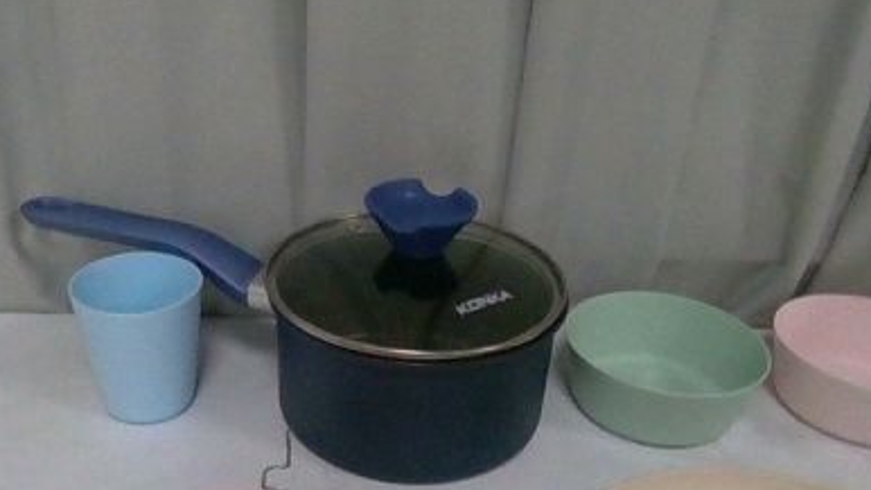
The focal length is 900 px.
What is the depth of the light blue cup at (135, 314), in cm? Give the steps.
True size ~ 10.4 cm
Edges: (135, 251), (135, 423)
Apparent size = 423 - 251 = 172 px
Distance from the camera = focal length * true size / apparent size = 900 * 10.4 / 172 = 54.4 cm
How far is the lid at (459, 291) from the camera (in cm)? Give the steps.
True size ~ 16.7 cm
Edges: (266, 279), (566, 298)
Apparent size = sqrt((566 - 266)**2 + (298 - 279)**2) = 301 px
Distance from the camera = focal length * true size / apparent size = 900 * 16.7 / 301 = 49.9 cm
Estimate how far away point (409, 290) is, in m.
0.499
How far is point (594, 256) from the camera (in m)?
0.601
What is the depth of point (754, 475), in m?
0.470
